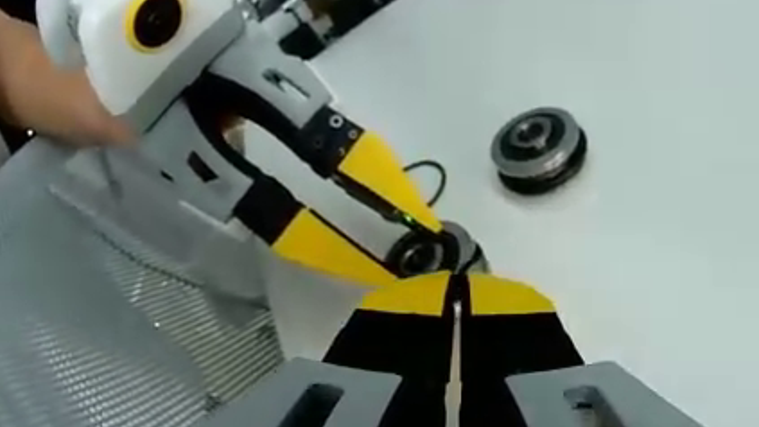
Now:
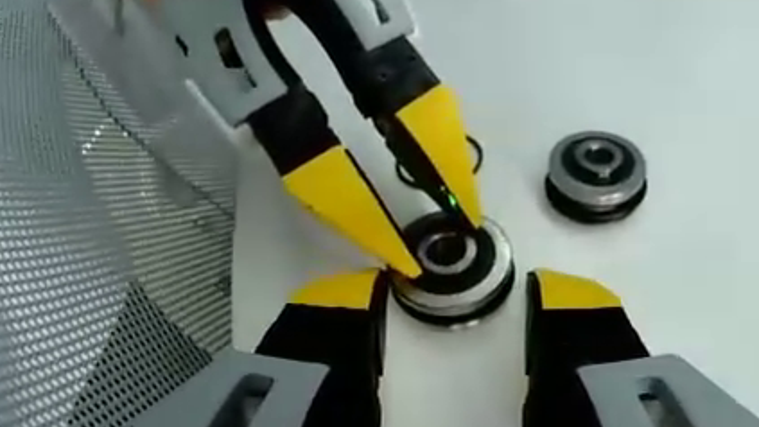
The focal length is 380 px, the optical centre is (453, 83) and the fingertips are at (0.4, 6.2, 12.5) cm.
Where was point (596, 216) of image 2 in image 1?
[548, 182]
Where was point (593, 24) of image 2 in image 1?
[511, 15]
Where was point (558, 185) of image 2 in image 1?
[504, 170]
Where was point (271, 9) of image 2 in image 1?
[227, 121]
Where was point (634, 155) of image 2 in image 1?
[562, 117]
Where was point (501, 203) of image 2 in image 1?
[462, 203]
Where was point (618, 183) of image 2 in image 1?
[555, 147]
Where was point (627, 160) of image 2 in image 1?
[556, 125]
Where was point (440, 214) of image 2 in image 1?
[410, 233]
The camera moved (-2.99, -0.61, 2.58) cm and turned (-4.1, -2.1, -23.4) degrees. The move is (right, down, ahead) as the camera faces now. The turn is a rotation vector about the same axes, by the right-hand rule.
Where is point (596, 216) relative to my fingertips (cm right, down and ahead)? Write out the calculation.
In image 1: (548, 182)
Lens distortion: too large to triangulate
Depth ~ 13.5 cm
Right of the camera ~ 5.6 cm
Down from the camera ~ 5.2 cm
Offset = (right, down, depth) - fingertips = (5.6, 5.2, 13.5) - (0.4, 6.2, 12.5) = (5.2, -1.0, 1.0) cm
Would the fingertips close on that exact spot? no
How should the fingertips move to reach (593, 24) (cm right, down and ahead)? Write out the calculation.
In image 1: (511, 15)
Lens distortion: too large to triangulate
Depth ~ 32.7 cm
Right of the camera ~ 12.7 cm
Down from the camera ~ -5.4 cm
Offset = (right, down, depth) - fingertips = (12.7, -5.4, 32.7) - (0.4, 6.2, 12.5) = (12.3, -11.6, 20.2) cm
Would the fingertips close on that exact spot? no
